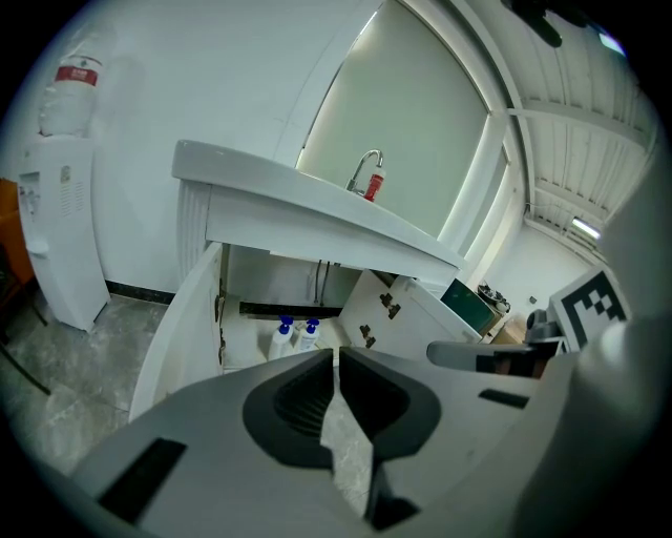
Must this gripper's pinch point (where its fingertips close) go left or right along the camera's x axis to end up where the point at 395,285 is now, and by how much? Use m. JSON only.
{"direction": "right", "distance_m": 0.214}

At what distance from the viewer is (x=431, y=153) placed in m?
0.959

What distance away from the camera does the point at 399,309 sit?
0.539m

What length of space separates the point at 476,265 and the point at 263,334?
136.96 inches

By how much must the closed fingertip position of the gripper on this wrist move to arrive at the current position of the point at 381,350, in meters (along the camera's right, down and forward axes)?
(0.168, 0.260, 0.458)

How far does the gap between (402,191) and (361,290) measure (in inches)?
32.41

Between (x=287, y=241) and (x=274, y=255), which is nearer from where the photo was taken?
(x=287, y=241)

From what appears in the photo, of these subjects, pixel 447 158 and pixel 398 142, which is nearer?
pixel 398 142

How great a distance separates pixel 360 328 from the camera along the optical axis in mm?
697

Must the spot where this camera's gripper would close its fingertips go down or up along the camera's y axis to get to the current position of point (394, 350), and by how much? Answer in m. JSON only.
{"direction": "down", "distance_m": 0.237}

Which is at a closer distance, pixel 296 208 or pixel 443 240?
pixel 296 208

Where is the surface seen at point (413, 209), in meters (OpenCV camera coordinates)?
(0.629, -0.498, 1.180)

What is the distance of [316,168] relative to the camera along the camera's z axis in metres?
0.746

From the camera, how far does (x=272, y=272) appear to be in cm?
82.4

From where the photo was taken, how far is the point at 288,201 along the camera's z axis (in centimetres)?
21.0

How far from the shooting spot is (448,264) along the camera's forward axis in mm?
571

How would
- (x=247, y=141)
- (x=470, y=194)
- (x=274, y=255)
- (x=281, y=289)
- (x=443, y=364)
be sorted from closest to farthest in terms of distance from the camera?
(x=443, y=364), (x=247, y=141), (x=274, y=255), (x=281, y=289), (x=470, y=194)

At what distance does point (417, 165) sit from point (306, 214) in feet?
3.861

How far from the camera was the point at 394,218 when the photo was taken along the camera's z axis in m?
0.310

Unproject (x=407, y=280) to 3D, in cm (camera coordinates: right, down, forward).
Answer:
(25.2, 3.5, 53.0)

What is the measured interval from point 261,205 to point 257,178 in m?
0.054

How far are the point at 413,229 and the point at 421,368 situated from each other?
0.348m

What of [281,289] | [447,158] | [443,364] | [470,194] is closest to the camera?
[443,364]

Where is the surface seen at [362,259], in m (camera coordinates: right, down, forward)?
(0.062, -0.027, 0.369)

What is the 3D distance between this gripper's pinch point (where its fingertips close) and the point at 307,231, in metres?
0.219

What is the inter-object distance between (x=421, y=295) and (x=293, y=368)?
498mm

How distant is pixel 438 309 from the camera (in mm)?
418
